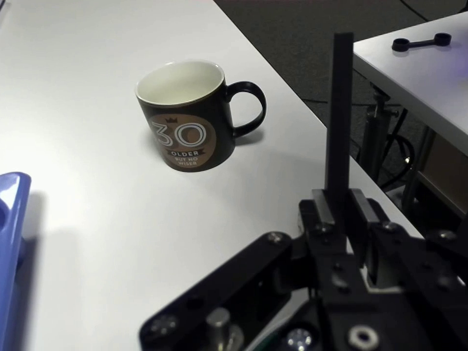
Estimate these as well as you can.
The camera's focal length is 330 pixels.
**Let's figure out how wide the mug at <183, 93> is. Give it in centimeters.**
~11.5 centimeters

